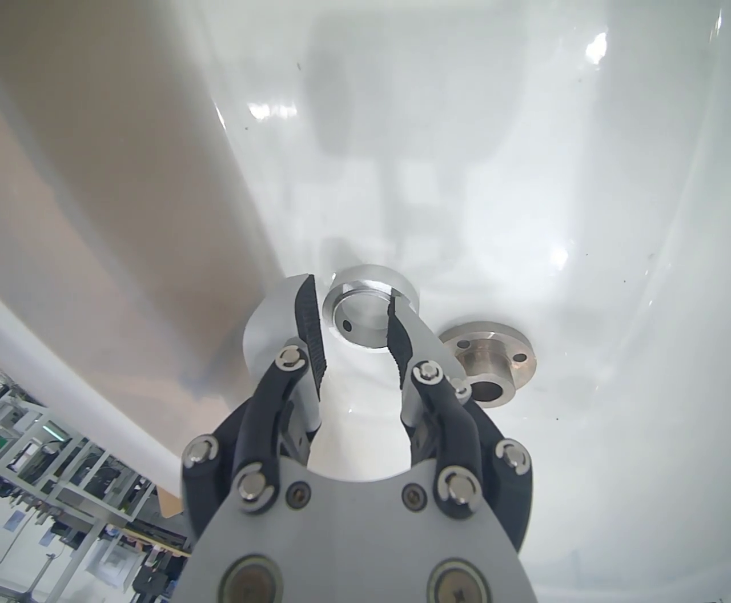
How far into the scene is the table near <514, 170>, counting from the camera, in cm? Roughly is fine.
Approx. 10 centimeters

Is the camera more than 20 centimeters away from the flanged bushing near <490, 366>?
No

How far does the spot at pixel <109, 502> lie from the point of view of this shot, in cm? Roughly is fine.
Approx. 283 centimeters

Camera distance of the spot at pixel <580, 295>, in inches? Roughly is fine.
Approx. 5 inches

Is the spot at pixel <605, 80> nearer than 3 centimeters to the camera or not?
No

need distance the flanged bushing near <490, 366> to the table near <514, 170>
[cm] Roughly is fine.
Approx. 9 centimeters

